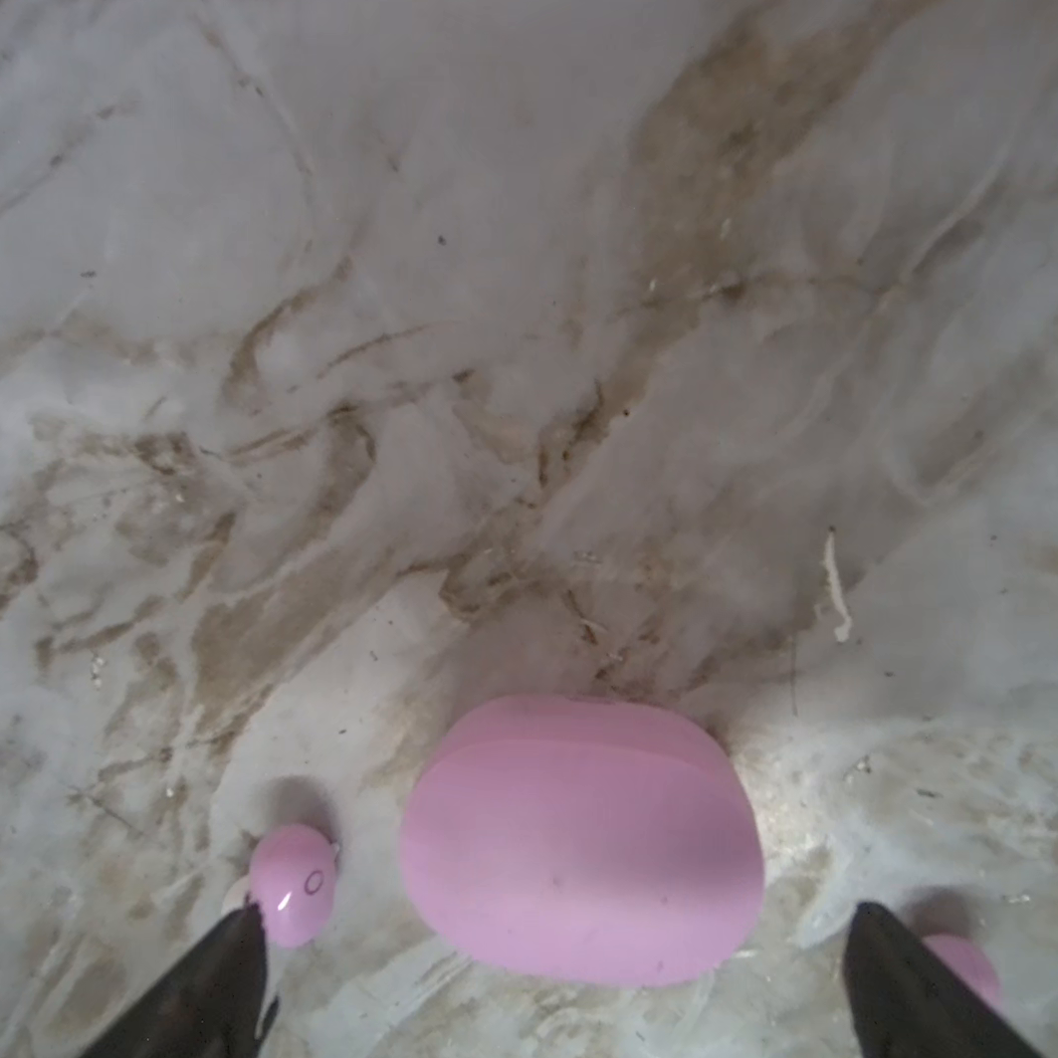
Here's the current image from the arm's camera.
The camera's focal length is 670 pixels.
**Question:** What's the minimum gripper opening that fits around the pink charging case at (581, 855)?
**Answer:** 57mm.

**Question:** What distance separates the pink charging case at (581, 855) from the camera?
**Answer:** 105mm.

